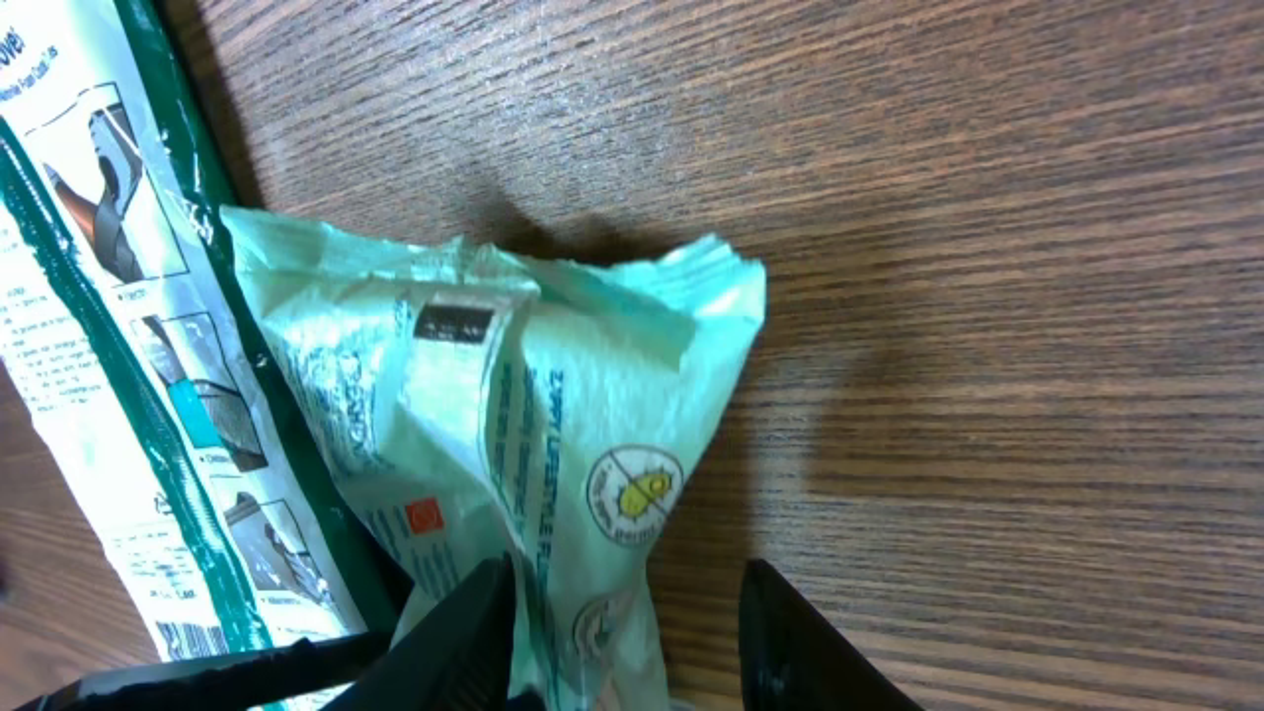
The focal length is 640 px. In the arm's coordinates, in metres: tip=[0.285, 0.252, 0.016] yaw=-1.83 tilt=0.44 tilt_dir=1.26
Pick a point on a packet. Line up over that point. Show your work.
Packet: pixel (510, 382)
Going straight down, the gripper lands at: (624, 589)
Error right in the picture ≈ -0.012 m
Error up in the picture ≈ 0.034 m
Picture right, in the arm's axes = (cos(yaw), sin(yaw)) = (cos(-1.83), sin(-1.83)) = (-0.256, -0.967)
Picture up, in the arm's axes = (-sin(yaw), cos(yaw)) = (0.967, -0.256)
Move = error right × picture right + error up × picture up = -0.012 × (-0.256, -0.967) + 0.034 × (0.967, -0.256) = (0.036, 0.003) m
New position = tip + move = (0.285, 0.252) + (0.036, 0.003) = (0.321, 0.255) m
Distance to move = √(0.036² + 0.003²) = 0.036 m
Lined up to begin with (within 0.02 m)? 0.036 ≥ 0.02, so no
